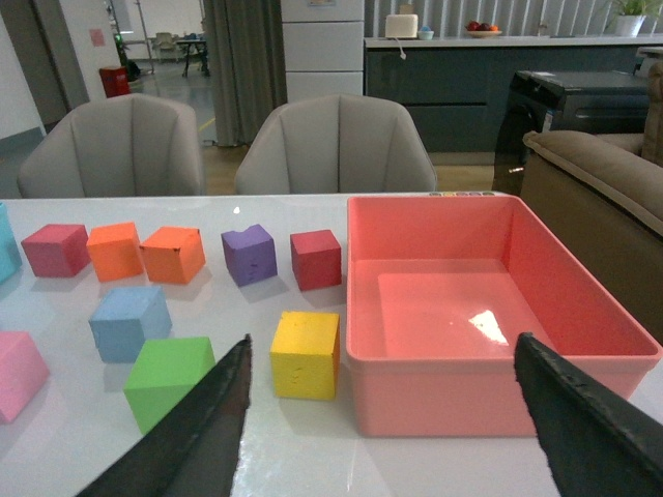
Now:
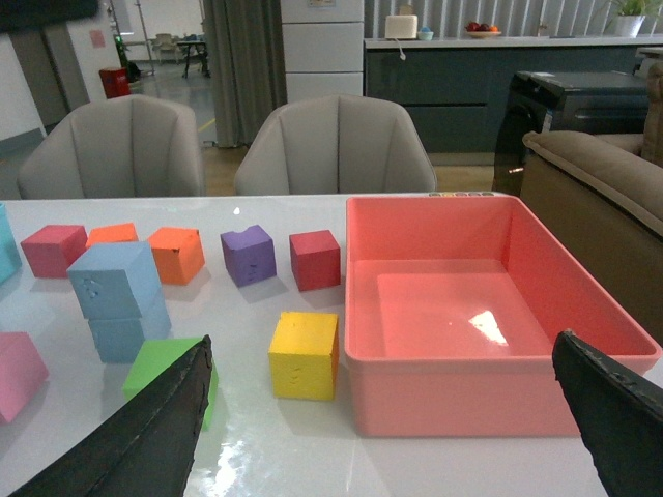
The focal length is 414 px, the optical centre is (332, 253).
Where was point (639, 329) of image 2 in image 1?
[641, 329]
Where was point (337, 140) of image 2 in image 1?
[337, 139]
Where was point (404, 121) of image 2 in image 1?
[405, 120]
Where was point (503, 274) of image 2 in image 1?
[504, 274]
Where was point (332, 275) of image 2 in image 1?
[332, 275]
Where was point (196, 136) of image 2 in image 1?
[196, 135]
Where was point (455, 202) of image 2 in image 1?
[456, 202]
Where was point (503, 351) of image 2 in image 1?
[504, 351]
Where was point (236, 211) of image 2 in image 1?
[236, 210]
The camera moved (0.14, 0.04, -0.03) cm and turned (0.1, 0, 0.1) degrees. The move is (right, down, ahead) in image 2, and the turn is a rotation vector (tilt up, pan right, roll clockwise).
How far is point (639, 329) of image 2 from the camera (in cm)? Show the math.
In image 1: (641, 329)
Lens distortion: small
Corrected for the turn = (641, 329) rotated by (-0.1, 0, -0.1) degrees = (641, 329)
Shift in x = 641 - 639 = 2 px, too small to triangulate
Depth by eye: about 33.8 cm
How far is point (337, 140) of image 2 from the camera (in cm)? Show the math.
In image 1: (337, 139)
Lens distortion: small
Corrected for the turn = (337, 139) rotated by (-0.1, 0, -0.1) degrees = (337, 140)
Shift in x = 337 - 337 = 0 px, too small to triangulate
Depth by eye: about 107.6 cm
